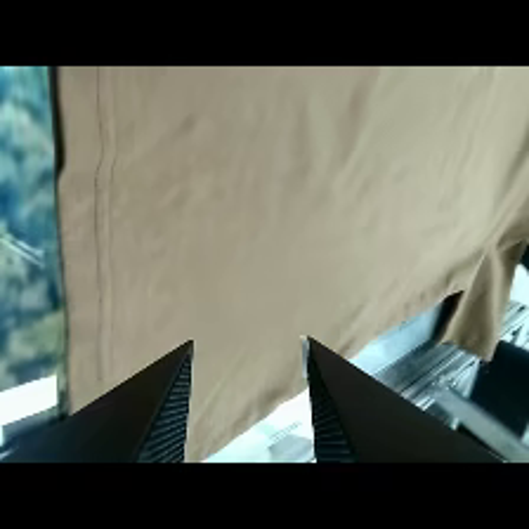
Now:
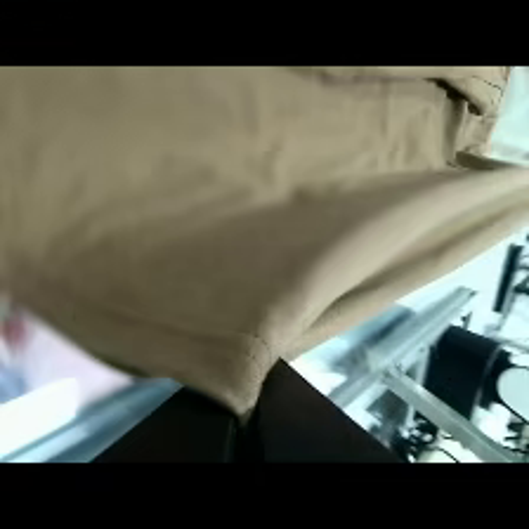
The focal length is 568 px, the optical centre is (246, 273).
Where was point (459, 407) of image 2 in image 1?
[508, 429]
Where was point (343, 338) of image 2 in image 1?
[397, 341]
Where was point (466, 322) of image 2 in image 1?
[515, 336]
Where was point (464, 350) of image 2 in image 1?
[517, 367]
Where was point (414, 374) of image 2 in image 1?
[462, 386]
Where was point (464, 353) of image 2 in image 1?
[517, 369]
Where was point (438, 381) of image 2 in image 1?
[485, 398]
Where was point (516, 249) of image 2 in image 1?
out of view
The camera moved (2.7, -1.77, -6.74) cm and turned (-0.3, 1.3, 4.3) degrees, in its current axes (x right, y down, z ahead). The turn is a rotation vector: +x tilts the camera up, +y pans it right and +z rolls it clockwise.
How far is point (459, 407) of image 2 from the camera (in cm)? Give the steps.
Same point in image 1: (508, 429)
Lens distortion: small
With the camera's turn undone = (508, 429) rotated by (0.3, -1.3, -4.3) degrees = (503, 405)
Shift in x = 503 - 459 = 44 px
Pixels from centre = 503 - 246 = 257 px
Depth = (focal length × move right - pixels from centre × move ahead) / shift = (568 × 2.7 - 257 × (-6.74)) / 44 = (1533.6 - (-1732.18)) / 44 = 3265.78 / 44 = 74.2 cm
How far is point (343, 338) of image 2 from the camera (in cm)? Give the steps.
Same point in image 1: (397, 341)
Lens distortion: small
With the camera's turn undone = (397, 341) rotated by (0.3, -1.3, -4.3) degrees = (388, 327)
Shift in x = 388 - 343 = 45 px
Pixels from centre = 388 - 246 = 142 px
Depth = (focal length × move right - pixels from centre × move ahead) / shift = (568 × 2.7 - 142 × (-6.74)) / 45 = (1533.6 - (-957.08)) / 45 = 2490.68 / 45 = 55.3 cm
